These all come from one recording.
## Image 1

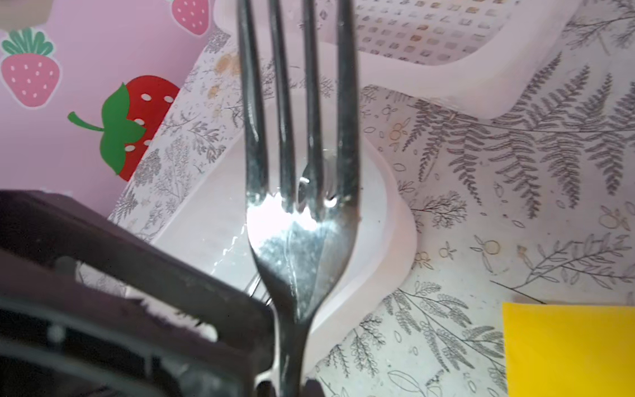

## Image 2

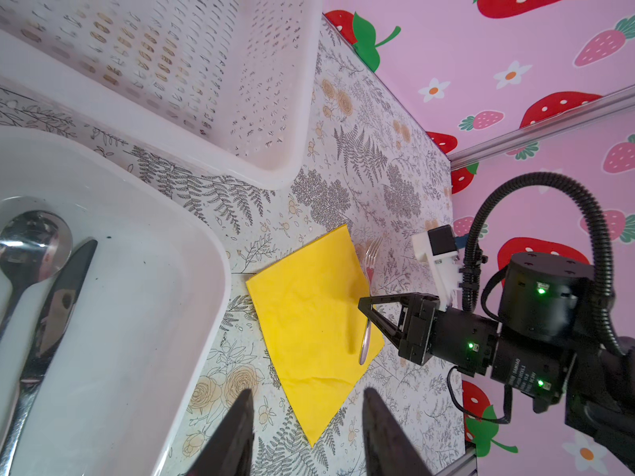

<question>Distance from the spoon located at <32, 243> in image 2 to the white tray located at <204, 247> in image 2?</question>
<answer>4.0 inches.</answer>
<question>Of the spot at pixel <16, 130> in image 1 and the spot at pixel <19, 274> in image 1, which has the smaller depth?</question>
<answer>The spot at pixel <19, 274> in image 1.</answer>
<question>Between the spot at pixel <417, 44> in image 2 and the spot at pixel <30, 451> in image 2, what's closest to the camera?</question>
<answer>The spot at pixel <30, 451> in image 2.</answer>
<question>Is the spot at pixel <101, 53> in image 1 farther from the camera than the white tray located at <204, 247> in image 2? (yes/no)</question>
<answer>Yes.</answer>
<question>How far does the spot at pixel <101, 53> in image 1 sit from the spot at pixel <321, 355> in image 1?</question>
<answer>19.5 inches.</answer>
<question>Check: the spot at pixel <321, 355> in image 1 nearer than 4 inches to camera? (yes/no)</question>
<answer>No.</answer>
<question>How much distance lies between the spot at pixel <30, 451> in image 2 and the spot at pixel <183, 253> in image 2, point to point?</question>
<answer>5.9 inches.</answer>
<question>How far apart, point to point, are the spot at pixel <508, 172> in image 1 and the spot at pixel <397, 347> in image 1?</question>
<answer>4.8 inches.</answer>
